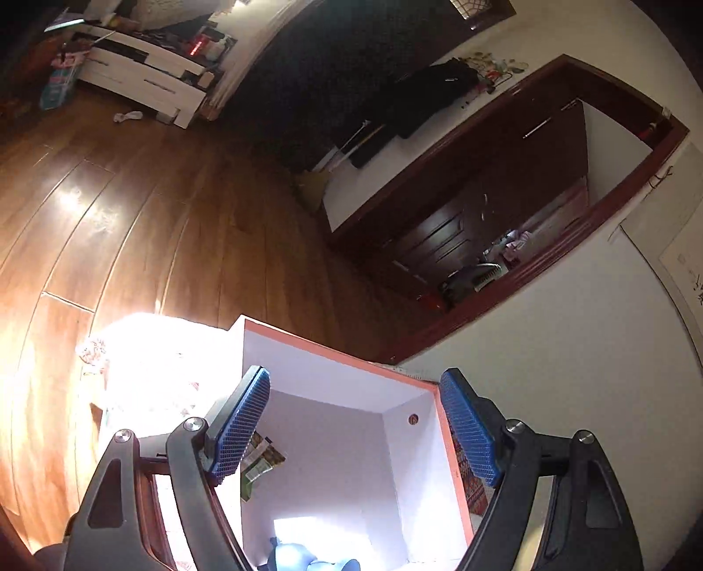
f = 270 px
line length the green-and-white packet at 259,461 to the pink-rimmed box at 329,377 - 5.1 inches.
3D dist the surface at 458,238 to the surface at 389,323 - 29.5 inches.
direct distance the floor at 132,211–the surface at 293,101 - 53.3 inches.
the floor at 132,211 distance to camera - 27.8 inches.
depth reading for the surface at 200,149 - 47.4 inches.
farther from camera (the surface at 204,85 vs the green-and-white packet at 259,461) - The surface at 204,85.
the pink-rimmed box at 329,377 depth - 12.2 inches.
